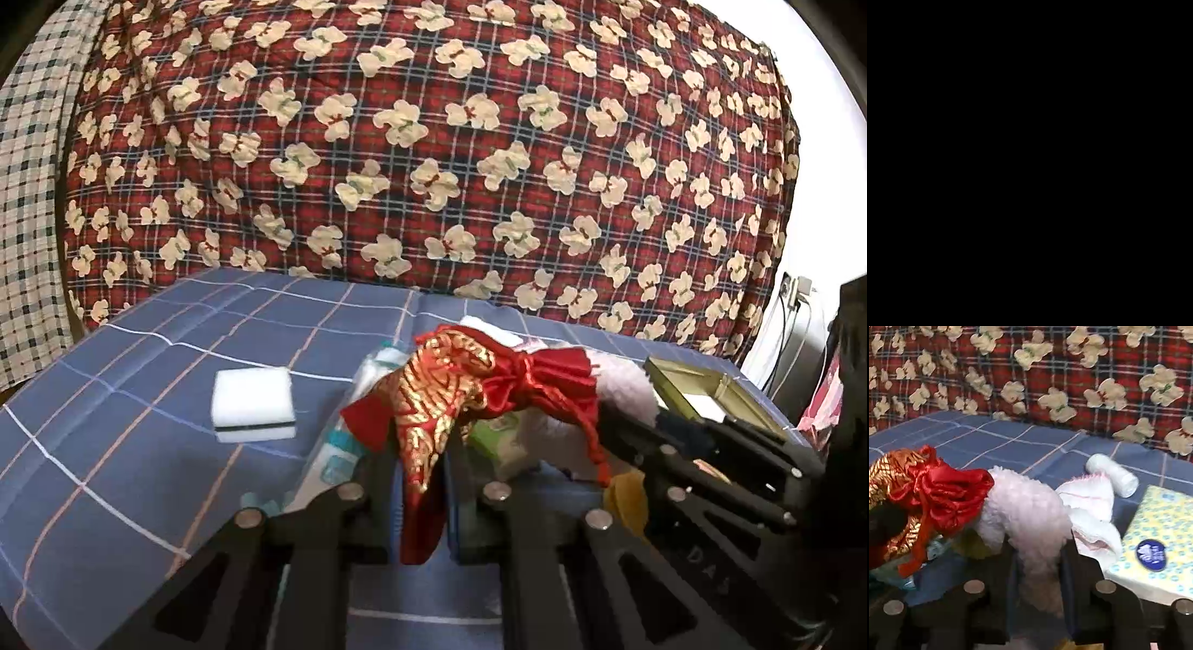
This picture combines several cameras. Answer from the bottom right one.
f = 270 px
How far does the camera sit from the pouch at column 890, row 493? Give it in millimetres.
126
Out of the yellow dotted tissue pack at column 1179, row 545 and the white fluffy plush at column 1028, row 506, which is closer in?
white fluffy plush
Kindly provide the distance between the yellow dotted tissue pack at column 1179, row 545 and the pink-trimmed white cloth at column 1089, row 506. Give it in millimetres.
73
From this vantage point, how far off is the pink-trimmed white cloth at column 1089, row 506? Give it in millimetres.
176
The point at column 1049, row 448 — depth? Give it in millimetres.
435
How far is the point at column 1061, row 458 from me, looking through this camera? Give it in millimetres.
407
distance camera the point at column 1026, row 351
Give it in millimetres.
453
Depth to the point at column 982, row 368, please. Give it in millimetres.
518
